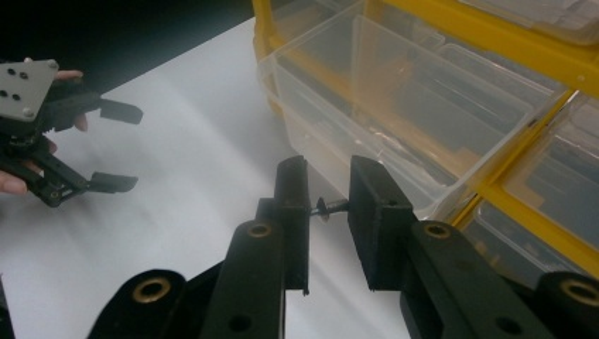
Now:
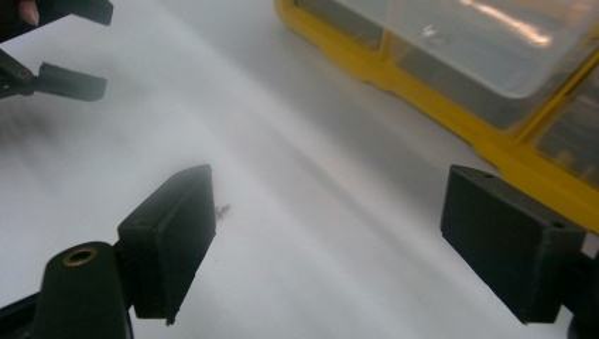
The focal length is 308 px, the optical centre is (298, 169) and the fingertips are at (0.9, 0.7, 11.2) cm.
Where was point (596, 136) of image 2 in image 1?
[494, 239]
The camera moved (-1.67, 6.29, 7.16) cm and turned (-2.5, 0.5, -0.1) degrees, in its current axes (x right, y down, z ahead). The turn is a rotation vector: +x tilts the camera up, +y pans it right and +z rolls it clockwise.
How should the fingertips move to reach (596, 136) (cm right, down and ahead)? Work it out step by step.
In image 1: (494, 239)
Lens distortion: small
Without the rotation = (494, 239) rotated by (2.5, -0.5, 0.1) degrees = (488, 225)
Parallax in x = 488 − 596 = -108 px
Pixels from centre = 488 − 298 = 190 px
Depth = (focal length × move right − pixels from centre × move ahead) ÷ parallax = (308 × (-1.67) − 190 × 7.16) ÷ (-108) = (-514.36 − 1360.4) ÷ (-108) = -1874.76 ÷ (-108) = 17.4 cm
Right of the camera ≈ 17.0 cm
Down from the camera ≈ -1.9 cm
From the fingertips = (right, down, depth) − fingertips = (17.0, -1.9, 17.4) − (0.9, 0.7, 11.2) = (16.1, -2.6, 6.2) cm
If I closed now, would that point be between the fingertips? no
